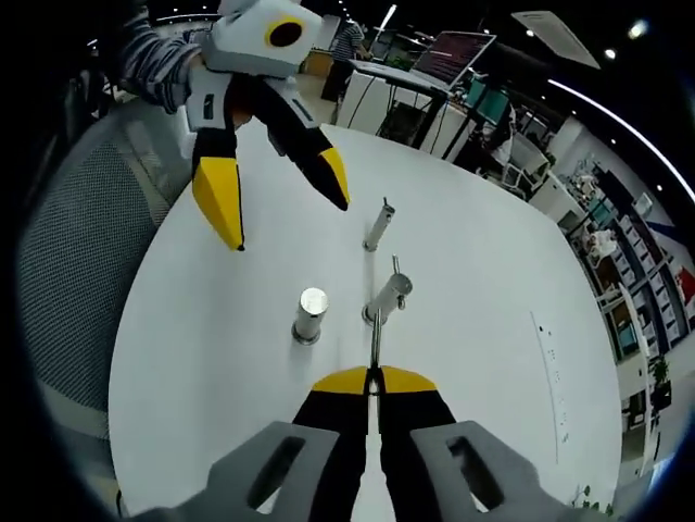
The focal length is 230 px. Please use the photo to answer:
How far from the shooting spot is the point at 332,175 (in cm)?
15.6

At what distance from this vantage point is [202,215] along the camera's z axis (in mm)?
226

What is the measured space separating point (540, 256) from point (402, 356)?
49.4 centimetres

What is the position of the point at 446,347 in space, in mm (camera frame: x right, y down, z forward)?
(93, 89, 229)

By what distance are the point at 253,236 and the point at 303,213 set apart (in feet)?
0.234

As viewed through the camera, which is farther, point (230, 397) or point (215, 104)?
point (230, 397)

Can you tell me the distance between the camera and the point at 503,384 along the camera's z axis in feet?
0.722

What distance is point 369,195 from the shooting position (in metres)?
0.342

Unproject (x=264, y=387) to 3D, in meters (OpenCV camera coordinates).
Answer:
(-0.079, 0.098, 0.155)

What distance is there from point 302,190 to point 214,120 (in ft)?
0.699

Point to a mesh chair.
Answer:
[77, 250]

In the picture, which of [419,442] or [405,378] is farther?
[405,378]

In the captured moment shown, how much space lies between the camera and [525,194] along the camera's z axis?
2.597m

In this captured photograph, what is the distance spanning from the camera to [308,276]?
22.8cm

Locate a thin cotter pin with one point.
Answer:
(374,338)

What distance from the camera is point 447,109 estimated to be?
147.9 centimetres

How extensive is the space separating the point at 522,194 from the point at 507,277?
3247 millimetres

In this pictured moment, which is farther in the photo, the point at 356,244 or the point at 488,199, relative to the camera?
the point at 488,199

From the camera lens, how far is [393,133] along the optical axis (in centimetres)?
212.9
